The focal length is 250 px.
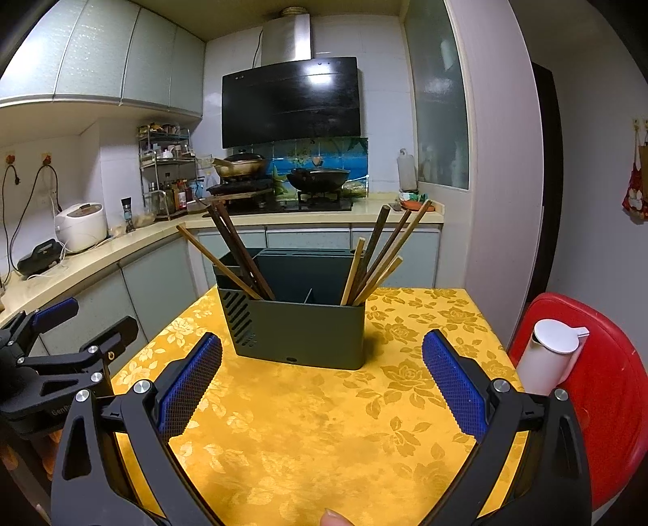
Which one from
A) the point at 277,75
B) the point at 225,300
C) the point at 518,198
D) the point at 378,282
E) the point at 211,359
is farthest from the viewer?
the point at 277,75

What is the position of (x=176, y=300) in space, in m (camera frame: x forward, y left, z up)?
(1.054, 0.706, -0.167)

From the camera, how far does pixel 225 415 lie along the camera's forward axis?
26.6cm

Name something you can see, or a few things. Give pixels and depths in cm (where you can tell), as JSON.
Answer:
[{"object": "white dispenser bottle", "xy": [546, 356]}, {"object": "dark green utensil holder", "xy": [301, 327], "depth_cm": 33.3}, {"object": "yellow flowered tablecloth", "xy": [324, 425], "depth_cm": 25.8}, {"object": "red chair", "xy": [599, 384]}]

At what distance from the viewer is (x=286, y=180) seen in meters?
1.521

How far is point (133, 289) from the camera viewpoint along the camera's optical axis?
769mm

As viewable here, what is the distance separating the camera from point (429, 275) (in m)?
1.040

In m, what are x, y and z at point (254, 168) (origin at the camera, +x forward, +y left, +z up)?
(1.196, 0.353, 0.502)

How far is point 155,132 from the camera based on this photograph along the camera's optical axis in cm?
105.7

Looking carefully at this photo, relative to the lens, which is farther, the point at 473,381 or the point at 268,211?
the point at 268,211

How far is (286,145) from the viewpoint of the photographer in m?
1.434

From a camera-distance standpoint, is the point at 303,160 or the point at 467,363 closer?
the point at 467,363

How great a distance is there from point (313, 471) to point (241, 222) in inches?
40.03

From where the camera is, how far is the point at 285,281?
36.0 centimetres

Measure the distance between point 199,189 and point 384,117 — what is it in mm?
1249

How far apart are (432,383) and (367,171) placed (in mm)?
1363

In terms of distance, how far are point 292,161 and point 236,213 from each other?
22.84 inches

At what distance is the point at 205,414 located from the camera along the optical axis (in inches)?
10.36
